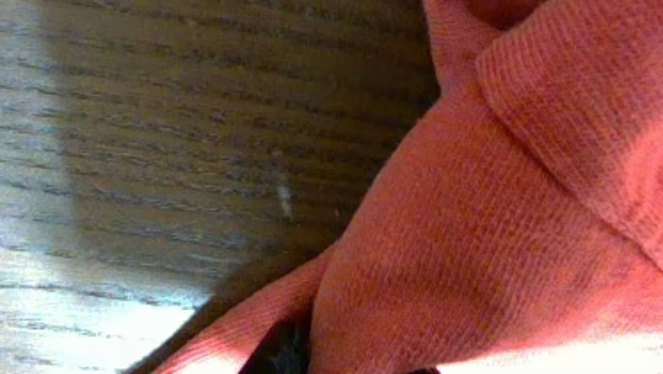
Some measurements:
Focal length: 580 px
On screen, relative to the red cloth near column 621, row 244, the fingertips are lower.
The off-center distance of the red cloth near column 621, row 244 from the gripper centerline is 0.04 m to the right.
